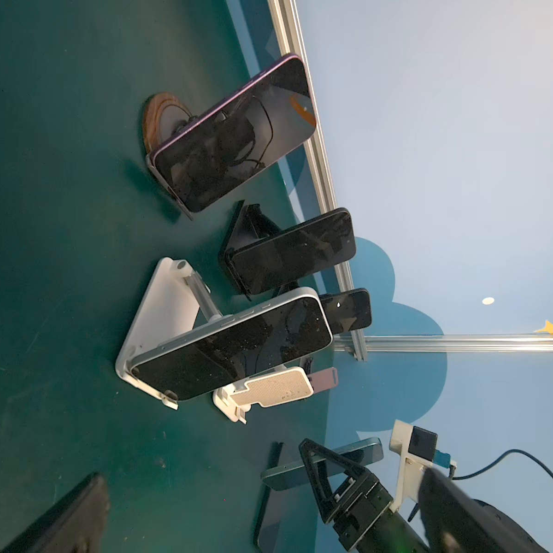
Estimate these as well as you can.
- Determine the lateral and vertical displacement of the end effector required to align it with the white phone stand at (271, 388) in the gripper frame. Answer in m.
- 0.008 m to the right and 0.153 m down
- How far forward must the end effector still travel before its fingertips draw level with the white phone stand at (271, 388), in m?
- Approximately 0.198 m
